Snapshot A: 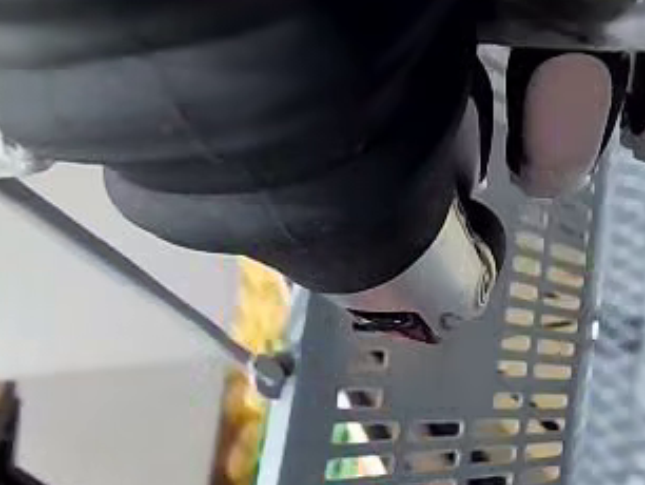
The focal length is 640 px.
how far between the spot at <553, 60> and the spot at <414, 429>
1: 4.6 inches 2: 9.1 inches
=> 2
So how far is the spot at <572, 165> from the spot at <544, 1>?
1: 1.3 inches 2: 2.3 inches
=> 1
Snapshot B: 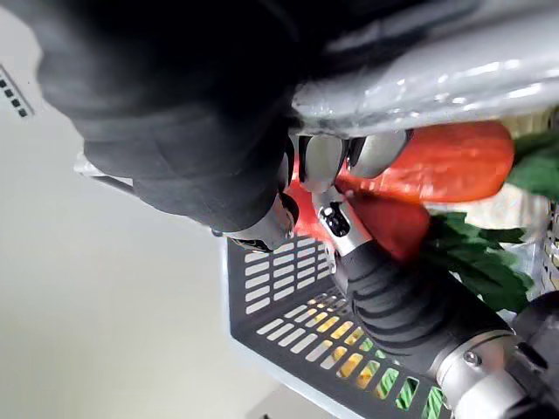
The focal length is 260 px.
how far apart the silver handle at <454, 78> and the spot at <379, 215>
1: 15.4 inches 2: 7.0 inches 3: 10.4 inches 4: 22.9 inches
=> 2
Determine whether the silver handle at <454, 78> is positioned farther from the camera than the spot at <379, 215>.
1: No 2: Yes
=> 1
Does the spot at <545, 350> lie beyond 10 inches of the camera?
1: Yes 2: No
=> 2
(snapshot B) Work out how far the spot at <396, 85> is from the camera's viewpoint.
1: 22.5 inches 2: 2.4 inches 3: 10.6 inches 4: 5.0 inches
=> 2
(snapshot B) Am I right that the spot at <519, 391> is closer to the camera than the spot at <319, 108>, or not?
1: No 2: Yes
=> 1
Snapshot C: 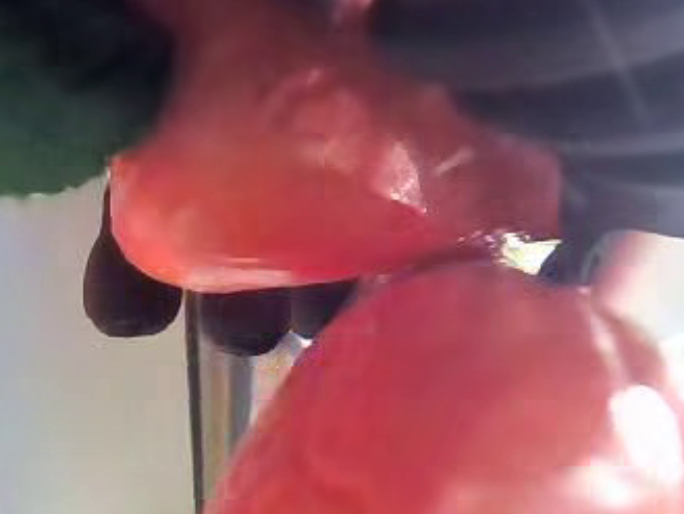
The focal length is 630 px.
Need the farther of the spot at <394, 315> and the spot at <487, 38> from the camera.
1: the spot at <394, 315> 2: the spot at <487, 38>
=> 1
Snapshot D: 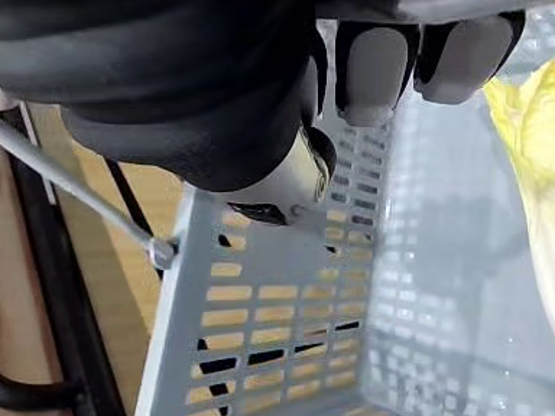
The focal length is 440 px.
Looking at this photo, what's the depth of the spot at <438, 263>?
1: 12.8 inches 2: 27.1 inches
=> 1
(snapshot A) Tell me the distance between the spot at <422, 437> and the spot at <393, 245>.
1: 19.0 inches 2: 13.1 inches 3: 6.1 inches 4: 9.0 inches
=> 4
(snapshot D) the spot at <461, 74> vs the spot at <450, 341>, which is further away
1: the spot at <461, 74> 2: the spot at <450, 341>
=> 2
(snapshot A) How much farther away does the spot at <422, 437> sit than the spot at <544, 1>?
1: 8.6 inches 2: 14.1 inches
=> 1
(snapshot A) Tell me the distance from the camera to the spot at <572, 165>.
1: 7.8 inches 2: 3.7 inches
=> 2
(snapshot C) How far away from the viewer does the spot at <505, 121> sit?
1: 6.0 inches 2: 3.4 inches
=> 2
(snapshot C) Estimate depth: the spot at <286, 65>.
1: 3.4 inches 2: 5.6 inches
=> 1
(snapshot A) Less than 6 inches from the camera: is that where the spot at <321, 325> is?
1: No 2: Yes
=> 1
